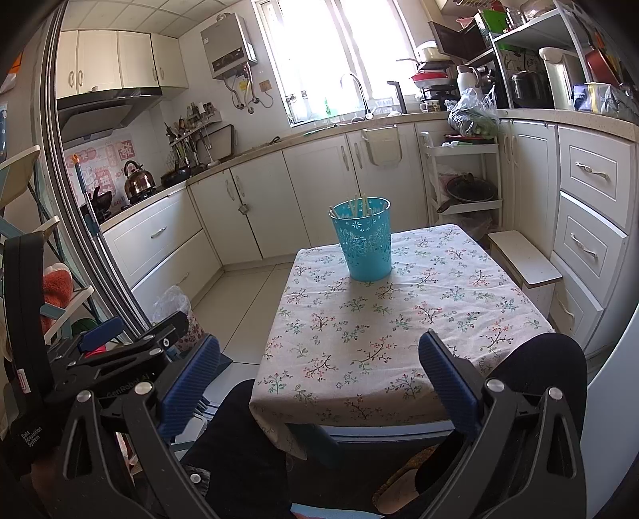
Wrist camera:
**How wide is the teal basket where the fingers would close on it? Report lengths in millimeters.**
108 mm

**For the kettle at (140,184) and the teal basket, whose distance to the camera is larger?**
The kettle

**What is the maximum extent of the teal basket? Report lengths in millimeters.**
195 mm

